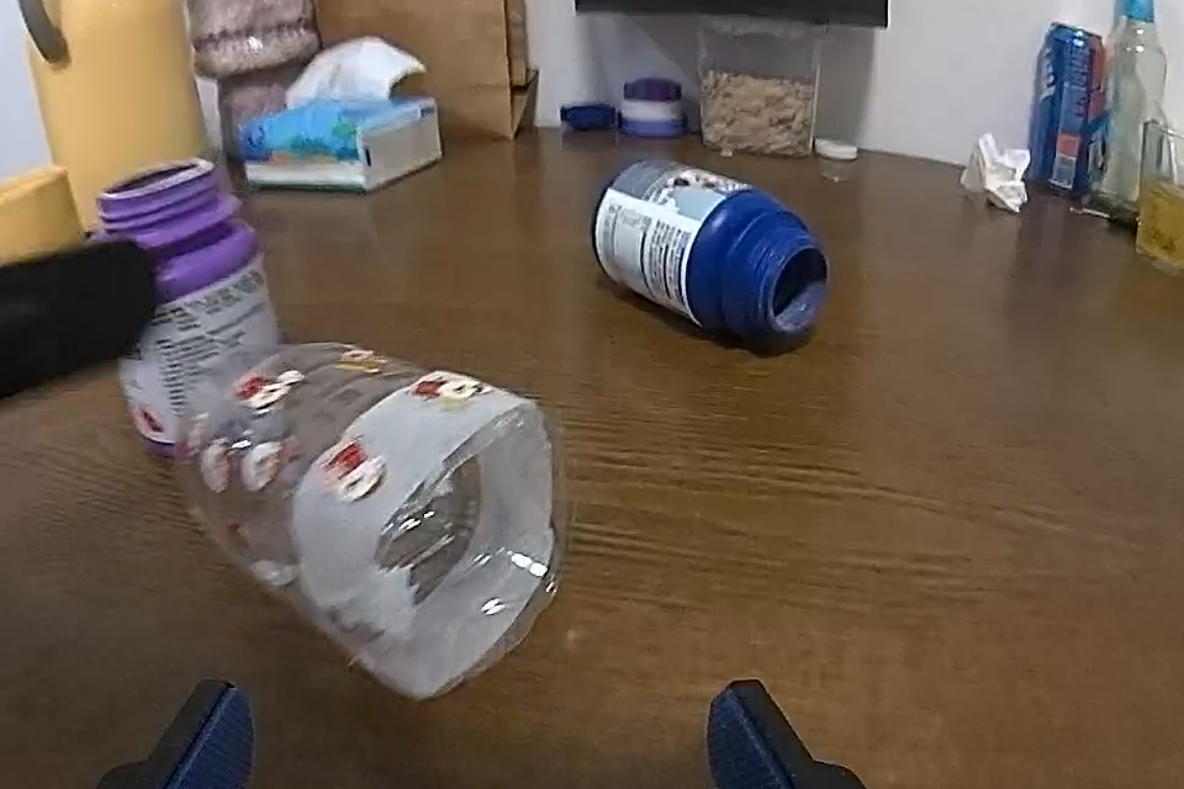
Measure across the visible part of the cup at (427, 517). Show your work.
True size ≈ 9.6 cm
Endpoints: (249, 367), (540, 613)
Size in the image = √((540 - 249)² + (613 - 367)²) = 381 px
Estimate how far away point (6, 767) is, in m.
0.163
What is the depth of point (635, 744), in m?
0.162
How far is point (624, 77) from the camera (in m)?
0.656
